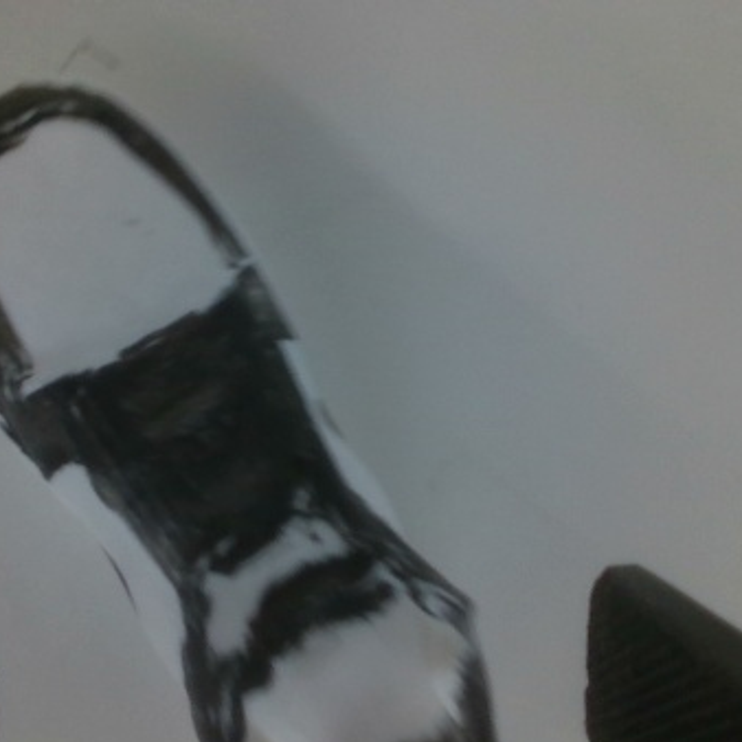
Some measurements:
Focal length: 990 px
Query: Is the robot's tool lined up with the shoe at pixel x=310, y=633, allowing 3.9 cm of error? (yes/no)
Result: Yes.
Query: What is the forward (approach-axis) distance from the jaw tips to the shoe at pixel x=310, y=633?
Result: 0.032 m.
